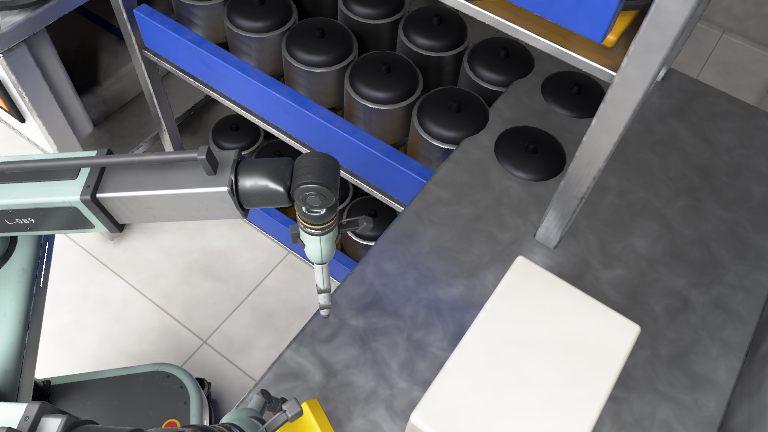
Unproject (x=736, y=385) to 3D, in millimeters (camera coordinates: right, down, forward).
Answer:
(620, 298, 1060)

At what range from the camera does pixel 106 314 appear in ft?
6.57

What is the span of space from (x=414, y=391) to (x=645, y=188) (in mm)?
677

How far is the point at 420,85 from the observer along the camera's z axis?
56.78 inches

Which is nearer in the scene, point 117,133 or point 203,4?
point 203,4

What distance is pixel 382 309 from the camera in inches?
43.01

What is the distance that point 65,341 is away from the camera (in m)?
1.94

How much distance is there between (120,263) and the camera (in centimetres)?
210.9

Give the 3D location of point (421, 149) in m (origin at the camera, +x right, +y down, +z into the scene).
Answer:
(0.087, -0.154, 1.393)

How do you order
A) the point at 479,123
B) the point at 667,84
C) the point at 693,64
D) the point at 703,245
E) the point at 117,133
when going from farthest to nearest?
the point at 693,64 > the point at 117,133 > the point at 667,84 > the point at 479,123 > the point at 703,245

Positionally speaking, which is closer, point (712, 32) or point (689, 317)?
point (689, 317)

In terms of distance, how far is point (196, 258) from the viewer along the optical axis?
2139mm

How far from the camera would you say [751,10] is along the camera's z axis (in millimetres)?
2923

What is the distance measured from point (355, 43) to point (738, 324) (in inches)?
41.05

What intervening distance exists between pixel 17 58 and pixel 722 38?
3.05 meters

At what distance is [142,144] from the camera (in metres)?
2.06

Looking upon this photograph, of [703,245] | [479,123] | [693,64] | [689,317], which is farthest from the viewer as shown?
[693,64]

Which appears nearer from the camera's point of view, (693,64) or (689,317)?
(689,317)

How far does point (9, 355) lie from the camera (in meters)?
0.89

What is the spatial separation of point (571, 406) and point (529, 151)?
1.930 feet

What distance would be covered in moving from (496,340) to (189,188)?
51.3 cm

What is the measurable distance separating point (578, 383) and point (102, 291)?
5.535ft

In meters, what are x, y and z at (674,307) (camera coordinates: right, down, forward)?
(0.546, 0.172, 1.133)
